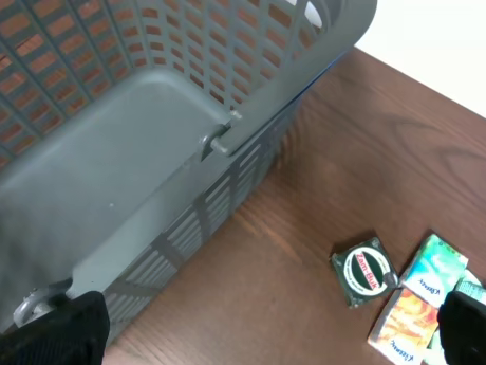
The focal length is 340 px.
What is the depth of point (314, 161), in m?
0.47
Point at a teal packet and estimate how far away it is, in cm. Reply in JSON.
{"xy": [431, 276], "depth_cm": 39.7}
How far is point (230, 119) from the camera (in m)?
0.16
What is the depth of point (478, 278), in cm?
43.1
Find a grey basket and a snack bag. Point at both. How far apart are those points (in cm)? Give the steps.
Grey basket: at (154, 85), depth ≈ 46.8 cm
Snack bag: at (400, 334), depth ≈ 37.2 cm
Gap across the image ≈ 42.6 cm
Depth gap = 46.8 − 37.2 = 9.6 cm
Distance = √(gap across the image² + depth gap²) = √(42.6² + 9.6²) = 43.7 cm
